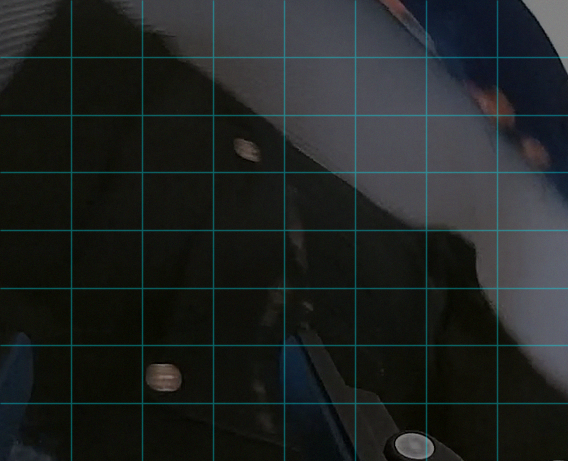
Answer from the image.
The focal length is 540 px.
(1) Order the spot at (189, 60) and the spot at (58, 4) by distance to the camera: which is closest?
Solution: the spot at (58, 4)
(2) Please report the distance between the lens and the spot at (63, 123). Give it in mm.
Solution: approx. 198 mm
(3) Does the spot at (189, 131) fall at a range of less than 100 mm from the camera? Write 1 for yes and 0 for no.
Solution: 0
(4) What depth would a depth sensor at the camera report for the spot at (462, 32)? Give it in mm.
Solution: approx. 539 mm
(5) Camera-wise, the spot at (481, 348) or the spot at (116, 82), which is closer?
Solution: the spot at (116, 82)
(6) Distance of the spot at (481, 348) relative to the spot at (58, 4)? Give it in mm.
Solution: approx. 311 mm
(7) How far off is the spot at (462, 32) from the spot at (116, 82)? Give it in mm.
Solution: approx. 440 mm
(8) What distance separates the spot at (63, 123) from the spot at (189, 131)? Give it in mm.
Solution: approx. 58 mm
